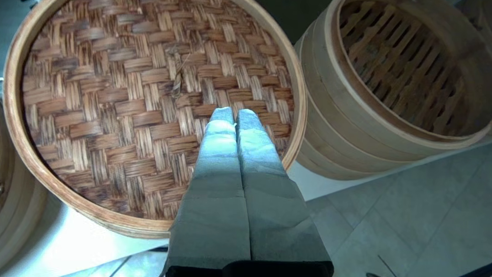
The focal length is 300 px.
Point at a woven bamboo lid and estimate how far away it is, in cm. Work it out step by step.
Location: (147, 46)
Endpoints: (24, 160), (273, 20)
Size in the image = sqrt((273 - 24)**2 + (160 - 20)**2) = 286 px
Real size ~ 26.4 cm
Distance from the camera = focal length * real size / size in the image = 300 * 26.4 / 286 = 27.7 cm
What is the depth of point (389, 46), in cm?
42.7
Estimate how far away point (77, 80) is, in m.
0.250
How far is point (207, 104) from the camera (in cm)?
26.3
